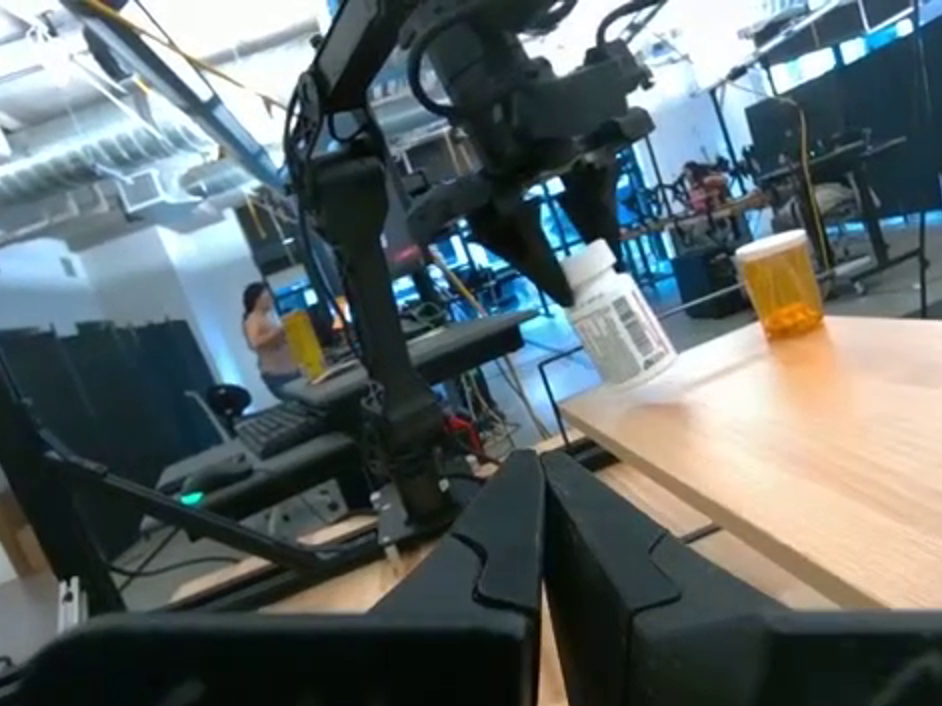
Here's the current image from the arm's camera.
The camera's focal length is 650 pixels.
Operator: After a 10 cm push forward along its pointing axis, is the end effector still shy of the white bottle? Answer yes or no.
Robot: Yes
Operator: How far to the left or right of where the gripper is pointing is the white bottle in cm? Positive means right.
Robot: +8.4
